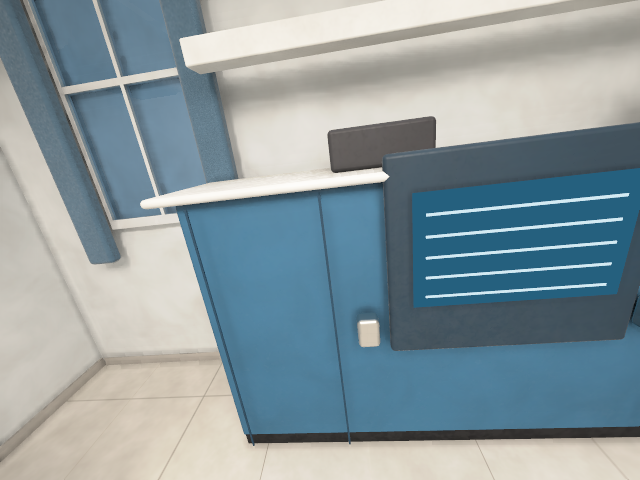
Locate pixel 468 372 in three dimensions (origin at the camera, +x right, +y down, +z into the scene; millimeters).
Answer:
(755, 673, 1337)

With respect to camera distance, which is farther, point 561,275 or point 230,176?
point 230,176

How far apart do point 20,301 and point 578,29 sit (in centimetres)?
397.0

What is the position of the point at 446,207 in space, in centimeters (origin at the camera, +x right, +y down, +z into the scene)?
(47.8, -12.3, 99.4)

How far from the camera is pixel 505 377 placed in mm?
1332

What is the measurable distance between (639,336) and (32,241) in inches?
149.03

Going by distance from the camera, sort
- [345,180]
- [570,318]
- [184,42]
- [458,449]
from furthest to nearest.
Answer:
[458,449] > [184,42] > [570,318] > [345,180]

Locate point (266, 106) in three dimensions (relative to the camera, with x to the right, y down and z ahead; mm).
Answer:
(-342, -853, 1682)

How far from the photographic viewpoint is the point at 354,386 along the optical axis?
1.42 meters

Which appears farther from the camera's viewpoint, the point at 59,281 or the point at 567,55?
the point at 59,281

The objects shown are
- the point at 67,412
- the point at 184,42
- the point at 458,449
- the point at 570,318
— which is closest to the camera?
the point at 570,318

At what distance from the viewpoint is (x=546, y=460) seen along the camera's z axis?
4.443 ft

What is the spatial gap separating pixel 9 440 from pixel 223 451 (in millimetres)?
1499

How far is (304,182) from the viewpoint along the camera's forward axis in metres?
1.02

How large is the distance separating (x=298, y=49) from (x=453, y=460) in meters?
2.23

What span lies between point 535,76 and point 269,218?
1.75 meters

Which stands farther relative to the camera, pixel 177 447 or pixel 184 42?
pixel 177 447

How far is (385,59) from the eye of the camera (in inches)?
61.26

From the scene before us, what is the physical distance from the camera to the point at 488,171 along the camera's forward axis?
954mm

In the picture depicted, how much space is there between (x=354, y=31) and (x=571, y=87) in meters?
1.37

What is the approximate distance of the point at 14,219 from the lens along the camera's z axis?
192.2 cm

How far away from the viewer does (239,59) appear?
1.26 m

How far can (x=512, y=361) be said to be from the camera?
4.258ft
